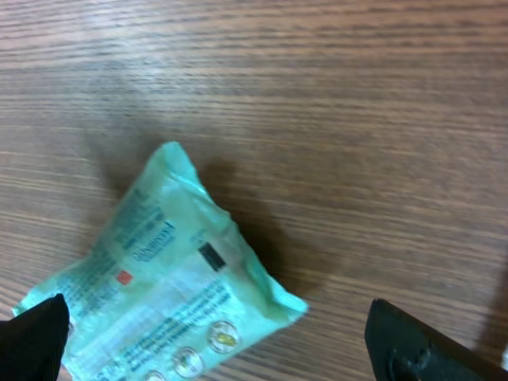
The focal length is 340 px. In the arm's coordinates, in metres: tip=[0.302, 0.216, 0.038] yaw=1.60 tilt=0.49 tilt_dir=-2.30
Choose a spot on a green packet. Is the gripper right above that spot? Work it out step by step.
Green packet: pixel (176, 300)
Where the gripper would land: (245, 281)
Offset right in the image ≈ -0.025 m
Offset up in the image ≈ -0.009 m
Image right, in the arm's axes = (cos(yaw), sin(yaw)) = (cos(1.60), sin(1.60)) = (-0.029, 1.000)
Image up, in the arm's axes = (-sin(yaw), cos(yaw)) = (-1.000, -0.029)
Move = offset right × image right + offset up × image up = -0.025 × (-0.029, 1.000) + (-0.009) × (-1.000, -0.029) = (0.010, -0.025) m
New position = tip + move = (0.302, 0.216) + (0.010, -0.025) = (0.312, 0.191) m
Distance to move = √(0.010² + (-0.025)²) = 0.027 m
Lined up (within 0.02 m)? 0.027 ≥ 0.02, so no
